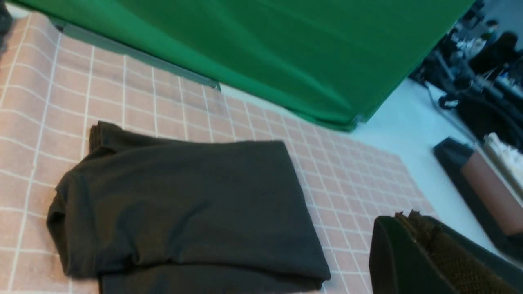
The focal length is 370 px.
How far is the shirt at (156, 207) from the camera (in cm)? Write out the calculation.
Actual span ≈ 34.5 cm
Edges: (49, 207), (307, 207)
Span in the image = 307 − 49 = 258 px
Distance from the camera = focal length × actual span ÷ span in the image = 370 × 34.5 ÷ 258 = 49.5 cm
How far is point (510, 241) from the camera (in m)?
1.017
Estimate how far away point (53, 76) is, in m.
0.483
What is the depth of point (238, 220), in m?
0.484
